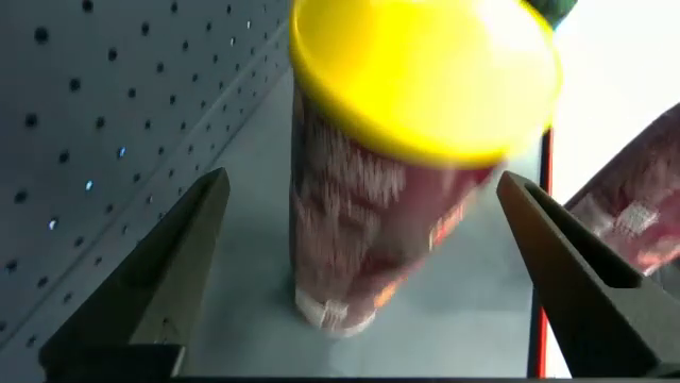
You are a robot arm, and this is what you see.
[request] How much further from the camera does the spot at (109, 46) appear to be than the spot at (73, 344)? Use mm.
[reply] 105
[request] Work out how far the spot at (78, 269) is from the camera's viewpoint. Use mm.
[reply] 191
[request] Nearer to camera: the spot at (249, 110), or the spot at (147, 101)?
[reply] spot at (147, 101)
[request] Compute the depth of the spot at (186, 268) in camera coordinates. Use mm.
[reply] 88
